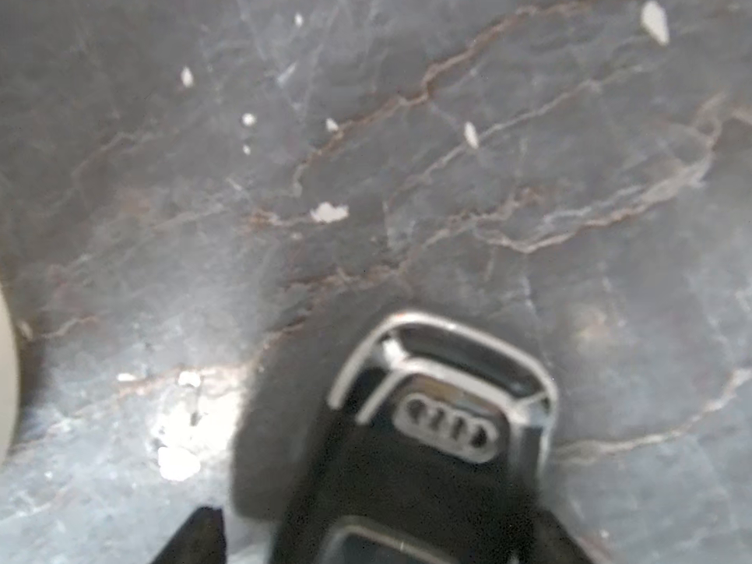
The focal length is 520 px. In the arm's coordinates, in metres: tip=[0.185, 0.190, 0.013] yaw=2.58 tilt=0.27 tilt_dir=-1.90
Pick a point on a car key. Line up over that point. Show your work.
Car key: pixel (414, 498)
Going straight down, the gripper lands at: (381, 530)
Error right in the picture: about 0.006 m
Error up in the picture: about 0.010 m
Picture right, in the arm's axes = (cos(yaw), sin(yaw)) = (cos(2.58), sin(2.58)) = (-0.846, 0.533)
Picture up, in the arm's axes = (-sin(yaw), cos(yaw)) = (-0.533, -0.846)
Move = error right * picture right + error up * picture up = 0.006 * (-0.846, 0.533) + 0.010 * (-0.533, -0.846) = (-0.010, -0.005) m
New position = tip + move = (0.185, 0.190) + (-0.010, -0.005) = (0.175, 0.185) m
Distance to move = sqrt((-0.010)^2 + (-0.005)^2) = 0.011 m
Lined up to begin with (within 0.02 m)? 0.011 < 0.02, so yes
